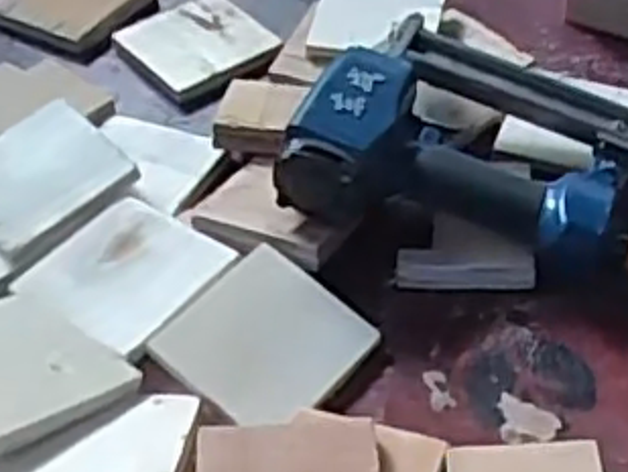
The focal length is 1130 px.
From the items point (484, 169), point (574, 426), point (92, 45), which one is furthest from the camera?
point (92, 45)

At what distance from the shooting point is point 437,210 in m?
0.658

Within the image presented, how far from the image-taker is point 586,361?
0.619 metres

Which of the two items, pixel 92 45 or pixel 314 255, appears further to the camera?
pixel 92 45

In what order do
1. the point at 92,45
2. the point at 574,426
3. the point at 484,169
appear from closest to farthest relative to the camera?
the point at 574,426, the point at 484,169, the point at 92,45

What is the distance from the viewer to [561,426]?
23.32 inches

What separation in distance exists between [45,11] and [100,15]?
38 millimetres

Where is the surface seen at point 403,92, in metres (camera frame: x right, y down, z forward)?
(0.053, -0.086, 0.673)

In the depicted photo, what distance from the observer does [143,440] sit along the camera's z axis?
58.2cm

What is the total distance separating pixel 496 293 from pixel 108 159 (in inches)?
9.76

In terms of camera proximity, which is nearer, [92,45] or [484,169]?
[484,169]

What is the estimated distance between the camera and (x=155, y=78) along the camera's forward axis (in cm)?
80.7

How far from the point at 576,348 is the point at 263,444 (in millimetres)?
184

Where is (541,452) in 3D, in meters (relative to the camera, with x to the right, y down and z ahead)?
(0.113, 0.108, 0.557)

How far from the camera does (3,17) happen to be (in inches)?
33.65

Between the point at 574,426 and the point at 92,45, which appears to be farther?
the point at 92,45

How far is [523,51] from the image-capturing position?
2.641ft

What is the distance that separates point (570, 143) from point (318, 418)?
0.248m

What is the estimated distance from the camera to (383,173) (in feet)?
2.096

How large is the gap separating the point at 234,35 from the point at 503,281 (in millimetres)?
292

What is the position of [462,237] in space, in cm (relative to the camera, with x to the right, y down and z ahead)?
(8.6, 0.1, 65.6)

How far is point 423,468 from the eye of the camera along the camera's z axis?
0.563m

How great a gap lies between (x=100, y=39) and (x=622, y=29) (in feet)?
1.248
